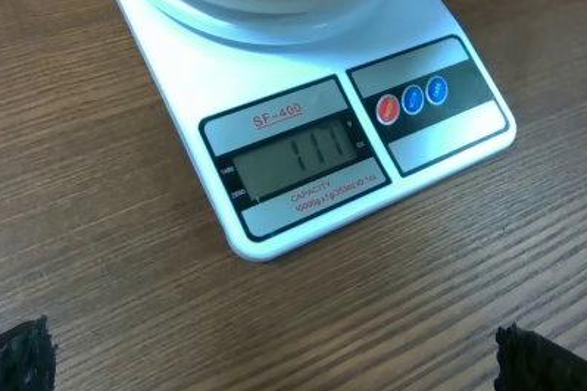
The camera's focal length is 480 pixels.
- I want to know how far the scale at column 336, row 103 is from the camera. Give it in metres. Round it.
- 0.21 m
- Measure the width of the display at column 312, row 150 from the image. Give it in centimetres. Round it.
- 2 cm
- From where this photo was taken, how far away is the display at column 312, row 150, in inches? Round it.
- 8 in
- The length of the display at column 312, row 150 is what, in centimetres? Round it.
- 5 cm
